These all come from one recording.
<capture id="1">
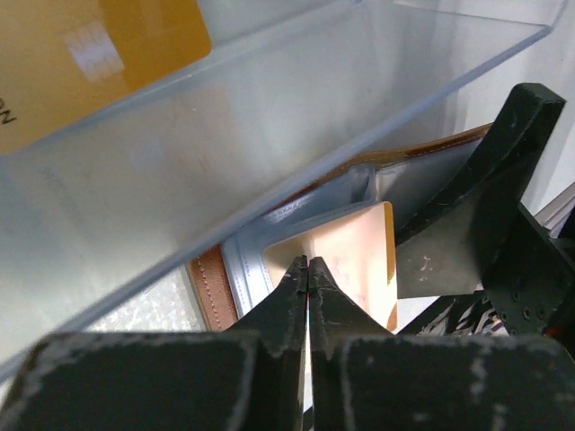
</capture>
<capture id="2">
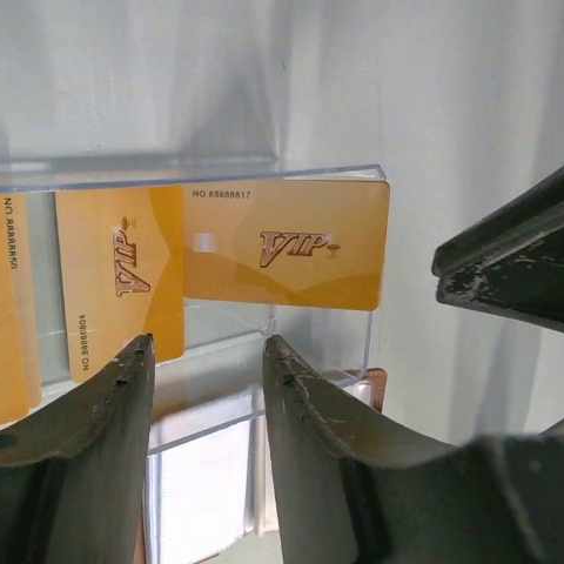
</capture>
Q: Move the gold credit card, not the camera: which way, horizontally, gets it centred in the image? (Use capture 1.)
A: right
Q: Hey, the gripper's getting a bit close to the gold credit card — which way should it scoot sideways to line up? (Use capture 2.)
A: left
